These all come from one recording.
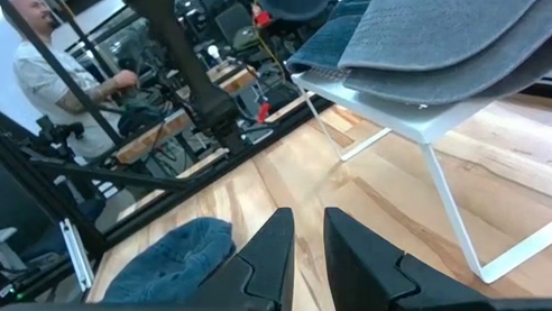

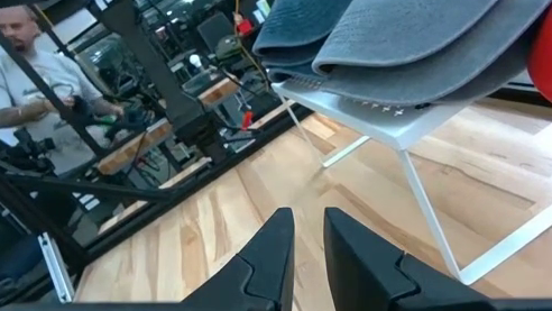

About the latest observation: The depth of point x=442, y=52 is 20.7 cm.
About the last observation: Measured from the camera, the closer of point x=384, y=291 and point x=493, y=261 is point x=384, y=291.
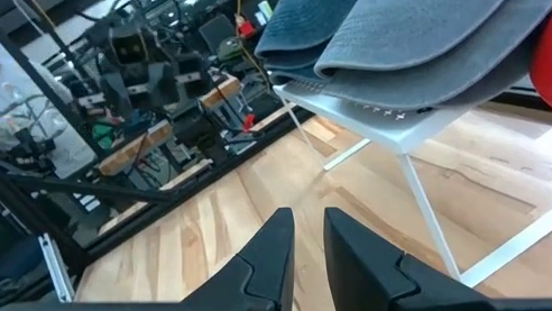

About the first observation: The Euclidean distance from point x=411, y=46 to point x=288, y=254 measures 17.6 cm.
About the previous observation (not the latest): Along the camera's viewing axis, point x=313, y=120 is 77.1 cm out.
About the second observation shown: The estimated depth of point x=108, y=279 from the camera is 65.8 cm.
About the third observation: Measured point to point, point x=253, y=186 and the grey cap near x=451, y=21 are 49.9 cm apart.
